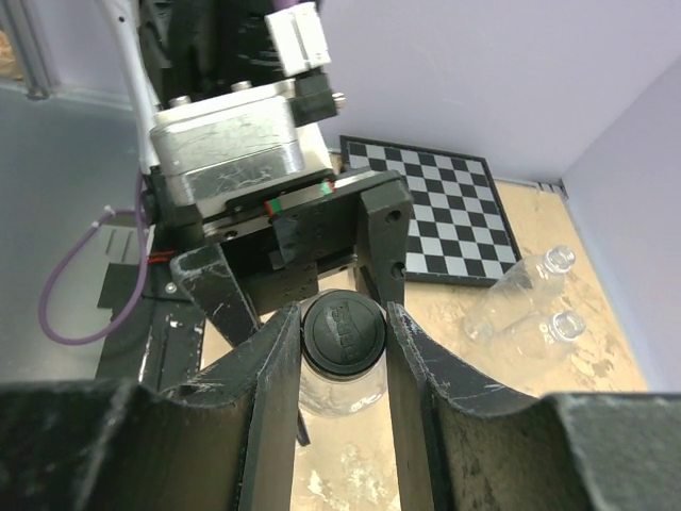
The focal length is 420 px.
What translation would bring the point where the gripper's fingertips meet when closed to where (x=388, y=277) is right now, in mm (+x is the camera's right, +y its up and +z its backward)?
(21, 10, -56)

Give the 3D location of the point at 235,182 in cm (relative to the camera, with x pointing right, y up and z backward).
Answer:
(-3.4, 2.4, -12.7)

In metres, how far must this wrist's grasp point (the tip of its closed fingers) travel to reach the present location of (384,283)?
0.060

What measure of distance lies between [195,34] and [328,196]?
87 mm

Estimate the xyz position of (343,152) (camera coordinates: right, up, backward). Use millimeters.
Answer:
(-11, 200, -770)

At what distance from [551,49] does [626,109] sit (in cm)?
24.3

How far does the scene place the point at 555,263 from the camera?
0.493 m

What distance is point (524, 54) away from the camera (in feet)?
2.312

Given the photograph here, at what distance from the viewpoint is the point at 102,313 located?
0.506 meters

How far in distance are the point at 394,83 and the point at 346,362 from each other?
0.703 metres

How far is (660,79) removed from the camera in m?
0.760

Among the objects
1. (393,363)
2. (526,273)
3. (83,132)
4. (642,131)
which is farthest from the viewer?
(642,131)

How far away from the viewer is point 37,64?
627 mm

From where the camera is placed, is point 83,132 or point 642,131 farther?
point 642,131

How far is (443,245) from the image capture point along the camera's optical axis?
703 mm

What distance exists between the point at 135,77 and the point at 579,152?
34.26 inches

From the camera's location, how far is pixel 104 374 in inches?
18.45

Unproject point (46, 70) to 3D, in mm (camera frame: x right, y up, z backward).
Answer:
(-474, 299, -648)

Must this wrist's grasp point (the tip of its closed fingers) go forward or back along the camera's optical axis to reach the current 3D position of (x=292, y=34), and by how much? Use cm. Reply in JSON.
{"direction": "back", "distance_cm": 2.2}

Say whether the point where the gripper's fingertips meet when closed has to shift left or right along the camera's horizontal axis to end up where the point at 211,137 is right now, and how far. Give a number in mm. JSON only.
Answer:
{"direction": "left", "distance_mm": 38}

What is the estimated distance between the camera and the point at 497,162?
909 millimetres

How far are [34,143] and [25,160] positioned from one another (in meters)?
0.037

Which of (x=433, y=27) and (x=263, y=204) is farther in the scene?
(x=433, y=27)

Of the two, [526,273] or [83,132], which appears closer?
[526,273]

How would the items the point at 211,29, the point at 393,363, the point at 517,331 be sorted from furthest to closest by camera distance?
the point at 517,331 > the point at 211,29 > the point at 393,363

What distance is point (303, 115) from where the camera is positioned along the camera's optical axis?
0.435 feet

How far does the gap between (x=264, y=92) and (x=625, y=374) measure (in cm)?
77.4
